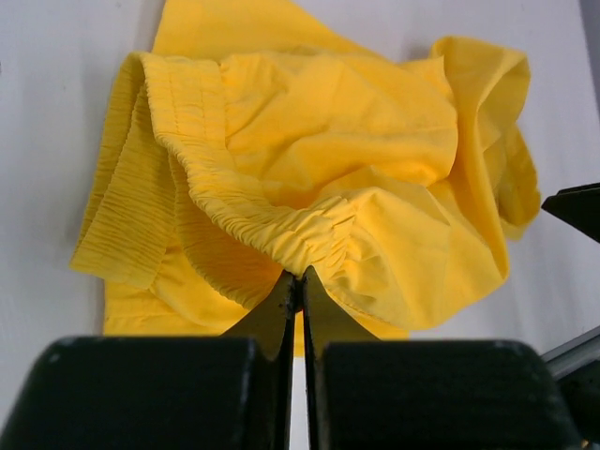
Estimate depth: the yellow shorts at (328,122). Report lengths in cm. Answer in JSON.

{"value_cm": 26.1}

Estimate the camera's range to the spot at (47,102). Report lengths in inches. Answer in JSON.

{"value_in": 8.9}

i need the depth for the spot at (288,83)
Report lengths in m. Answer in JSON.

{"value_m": 0.247}

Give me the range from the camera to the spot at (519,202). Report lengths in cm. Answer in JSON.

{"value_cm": 38.6}

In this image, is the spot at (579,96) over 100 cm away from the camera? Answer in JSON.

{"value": false}

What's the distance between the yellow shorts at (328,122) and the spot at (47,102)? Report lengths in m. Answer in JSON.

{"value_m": 0.182}

